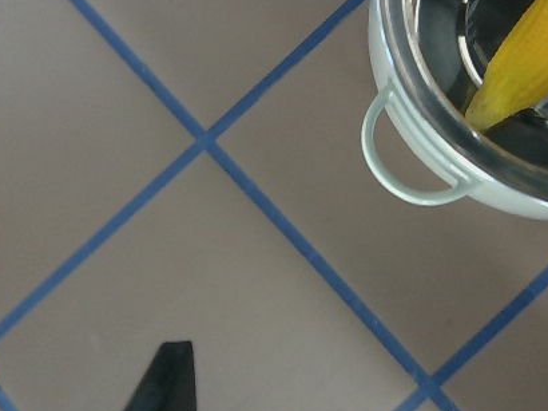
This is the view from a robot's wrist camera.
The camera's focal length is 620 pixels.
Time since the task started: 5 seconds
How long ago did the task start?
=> 5 seconds ago
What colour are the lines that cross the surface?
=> The lines are blue.
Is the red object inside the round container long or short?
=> That object is yellow, not red.
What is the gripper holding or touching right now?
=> The gripper doesn't appear to be holding or touching anything.
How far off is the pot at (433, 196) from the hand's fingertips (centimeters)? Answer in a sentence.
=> That's about 17.2 centimeters.
